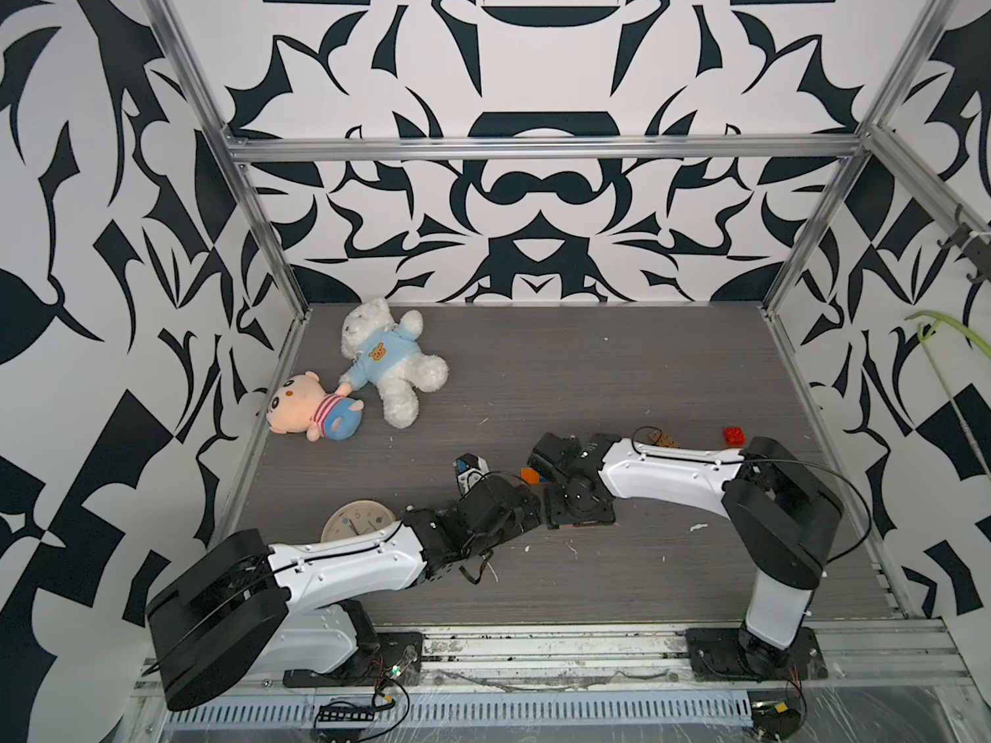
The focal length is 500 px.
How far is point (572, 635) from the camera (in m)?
0.785
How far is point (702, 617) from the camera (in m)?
0.798
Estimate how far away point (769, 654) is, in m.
0.658
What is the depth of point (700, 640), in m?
0.767
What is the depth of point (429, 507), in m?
0.671
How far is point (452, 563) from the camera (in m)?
0.615
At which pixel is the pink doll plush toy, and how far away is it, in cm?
(335, 415), 94.5 cm
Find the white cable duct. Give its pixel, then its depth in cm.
(667, 707), 72.0 cm
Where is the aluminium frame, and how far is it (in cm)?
(454, 659), 76.3 cm
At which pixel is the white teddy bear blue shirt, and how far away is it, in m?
(400, 369), 1.018 m
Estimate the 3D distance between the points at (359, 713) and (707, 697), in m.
0.509
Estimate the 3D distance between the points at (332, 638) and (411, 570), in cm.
13.8
